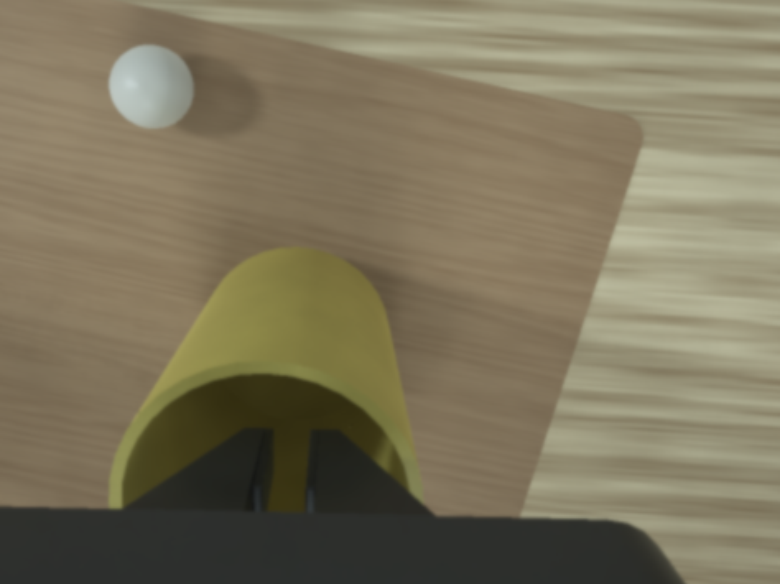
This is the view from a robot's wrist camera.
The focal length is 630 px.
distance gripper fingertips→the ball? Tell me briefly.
Something like 12.3 centimetres.

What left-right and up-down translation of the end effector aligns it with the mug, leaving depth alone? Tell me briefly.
Adjust 0.2 centimetres left and 2.9 centimetres up.

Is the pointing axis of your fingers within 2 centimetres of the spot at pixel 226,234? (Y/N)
N

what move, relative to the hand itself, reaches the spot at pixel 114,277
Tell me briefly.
The move is 7.7 centimetres left, 1.7 centimetres up and 9.6 centimetres forward.

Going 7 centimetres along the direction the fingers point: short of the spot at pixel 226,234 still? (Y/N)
Y

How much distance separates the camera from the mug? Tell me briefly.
Depth: 15.7 centimetres.

